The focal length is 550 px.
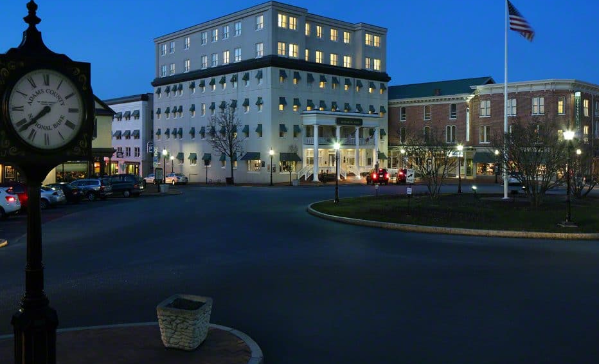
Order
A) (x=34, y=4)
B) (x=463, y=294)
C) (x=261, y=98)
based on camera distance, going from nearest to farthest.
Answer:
(x=34, y=4) → (x=463, y=294) → (x=261, y=98)

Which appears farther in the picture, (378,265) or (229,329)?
(378,265)

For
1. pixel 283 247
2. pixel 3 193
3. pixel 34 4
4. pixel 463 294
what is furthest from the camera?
pixel 3 193

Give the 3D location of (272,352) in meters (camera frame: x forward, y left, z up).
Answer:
(7.20, 0.35, -2.24)

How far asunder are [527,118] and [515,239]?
188ft

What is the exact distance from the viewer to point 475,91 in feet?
253

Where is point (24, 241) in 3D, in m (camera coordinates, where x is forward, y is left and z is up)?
(18.59, 9.35, -2.02)

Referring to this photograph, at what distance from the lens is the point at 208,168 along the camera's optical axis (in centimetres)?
7742

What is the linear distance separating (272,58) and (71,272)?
5667 cm

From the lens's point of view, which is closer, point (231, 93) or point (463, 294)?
point (463, 294)

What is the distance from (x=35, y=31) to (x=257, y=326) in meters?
5.03

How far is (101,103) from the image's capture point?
5722 cm

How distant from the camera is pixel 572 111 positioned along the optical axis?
69.6 m

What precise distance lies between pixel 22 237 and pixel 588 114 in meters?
72.4

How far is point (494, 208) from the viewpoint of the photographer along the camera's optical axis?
27938 millimetres

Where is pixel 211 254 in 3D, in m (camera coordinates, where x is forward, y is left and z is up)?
(15.04, 2.41, -2.00)

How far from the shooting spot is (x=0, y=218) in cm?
2604

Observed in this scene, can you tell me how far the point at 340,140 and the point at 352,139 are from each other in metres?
2.15

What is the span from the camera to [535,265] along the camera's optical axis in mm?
13306

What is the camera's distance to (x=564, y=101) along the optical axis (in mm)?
70077

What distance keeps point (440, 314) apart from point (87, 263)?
9114mm

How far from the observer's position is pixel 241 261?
14.0 metres

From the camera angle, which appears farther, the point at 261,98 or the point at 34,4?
the point at 261,98
